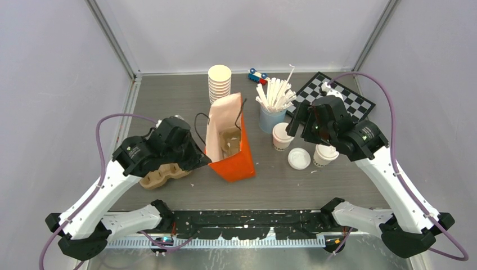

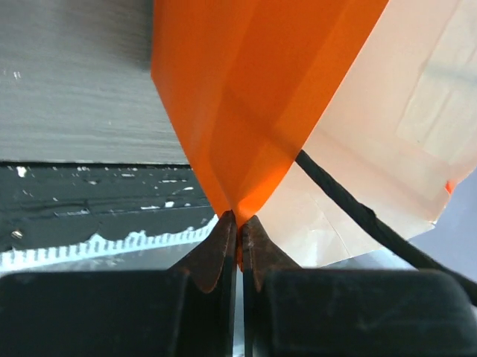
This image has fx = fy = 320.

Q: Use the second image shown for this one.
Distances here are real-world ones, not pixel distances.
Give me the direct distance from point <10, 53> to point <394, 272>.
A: They're about 0.338 m apart.
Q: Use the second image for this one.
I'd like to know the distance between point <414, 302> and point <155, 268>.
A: 0.489 m
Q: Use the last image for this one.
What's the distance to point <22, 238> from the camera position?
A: Estimated at 0.348 m.
